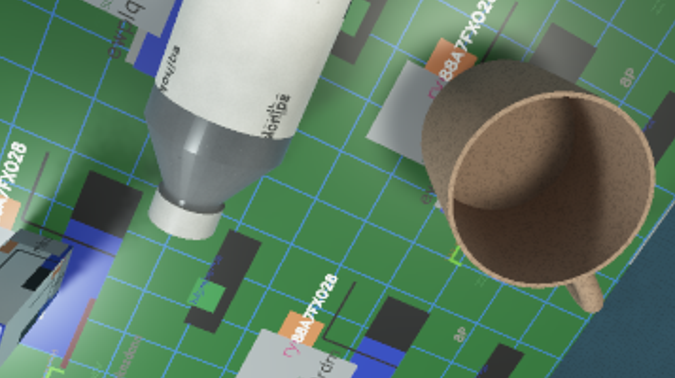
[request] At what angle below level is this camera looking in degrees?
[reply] 68°
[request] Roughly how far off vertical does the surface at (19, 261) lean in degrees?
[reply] 0°
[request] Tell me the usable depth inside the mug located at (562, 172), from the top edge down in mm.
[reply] 72 mm
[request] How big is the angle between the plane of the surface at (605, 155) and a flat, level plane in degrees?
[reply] 89°
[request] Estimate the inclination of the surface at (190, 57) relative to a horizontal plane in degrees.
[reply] 36°
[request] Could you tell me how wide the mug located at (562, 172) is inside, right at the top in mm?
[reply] 78 mm
